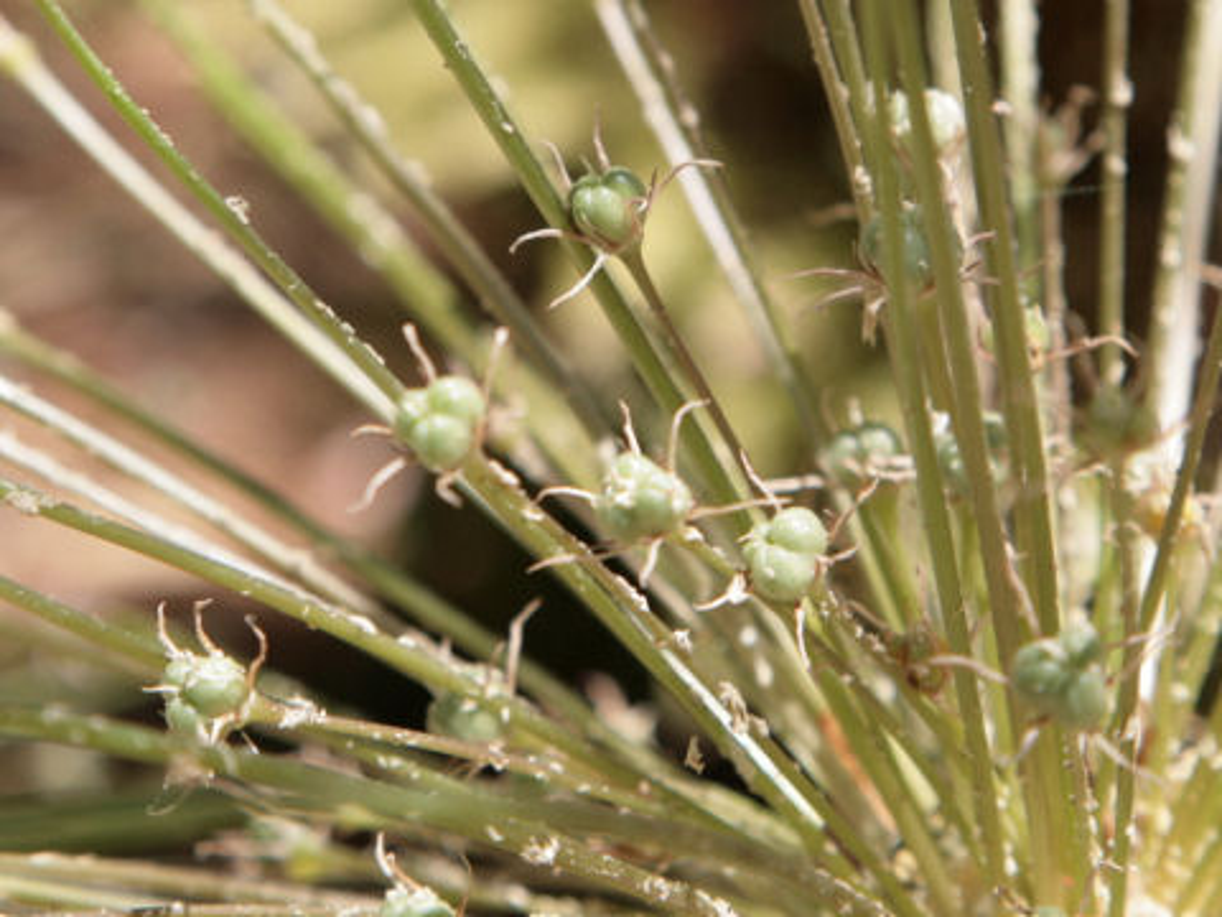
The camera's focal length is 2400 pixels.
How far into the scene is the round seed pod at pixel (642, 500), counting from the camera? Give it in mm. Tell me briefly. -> 137mm, roughly.
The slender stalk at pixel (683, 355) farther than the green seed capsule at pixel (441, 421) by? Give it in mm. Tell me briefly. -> By about 21mm.
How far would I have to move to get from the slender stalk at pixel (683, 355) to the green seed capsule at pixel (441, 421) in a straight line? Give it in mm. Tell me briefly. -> I'd say 26mm.
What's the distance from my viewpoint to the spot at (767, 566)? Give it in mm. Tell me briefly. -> Its depth is about 144mm.
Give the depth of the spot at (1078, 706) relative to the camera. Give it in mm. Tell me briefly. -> It's roughly 133mm from the lens.
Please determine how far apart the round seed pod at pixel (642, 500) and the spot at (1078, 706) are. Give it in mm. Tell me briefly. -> Close to 27mm.
